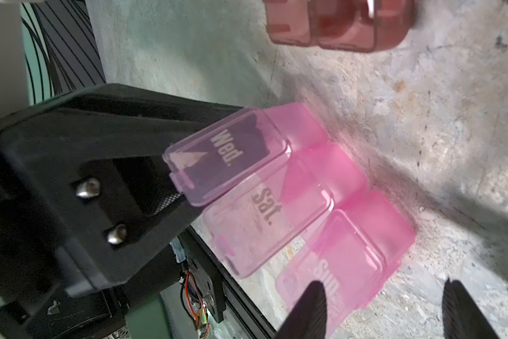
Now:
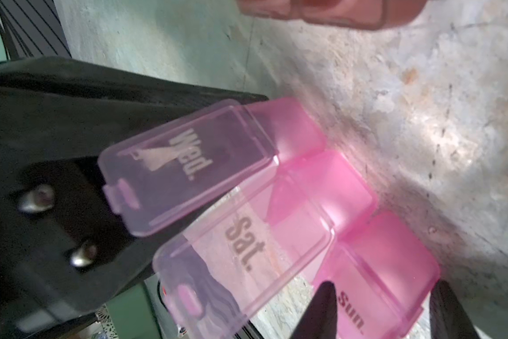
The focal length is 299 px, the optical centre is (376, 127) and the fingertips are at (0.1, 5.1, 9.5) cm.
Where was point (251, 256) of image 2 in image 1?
[271, 215]
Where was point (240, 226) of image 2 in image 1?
[263, 194]
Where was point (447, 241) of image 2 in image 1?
[433, 217]
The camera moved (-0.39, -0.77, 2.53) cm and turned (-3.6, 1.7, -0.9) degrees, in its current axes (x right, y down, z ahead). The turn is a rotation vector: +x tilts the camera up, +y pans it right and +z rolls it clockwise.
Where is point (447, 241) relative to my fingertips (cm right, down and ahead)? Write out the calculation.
Same point in image 1: (433, 217)
Lens distortion: small
Without the rotation = (433, 217) rotated by (3.6, -1.7, 0.9) degrees = (422, 197)
Shift in y = 197 - 241 = -44 px
Pixels from centre = 197 - 127 = 70 px
Depth = (focal length * move down - pixels from centre * move ahead) / shift = (299 * (-0.77) - 70 * 2.53) / (-44) = (-230.23 - 177.1) / (-44) = -407.33 / (-44) = 9.3 cm
Right of the camera: about 2.2 cm
Down from the camera: about 3.3 cm
From the fingertips = (right, down, depth) - fingertips = (2.2, 3.3, 9.3) - (0.1, 5.1, 9.5) = (2.1, -1.8, -0.2) cm
Between the fingers? maybe
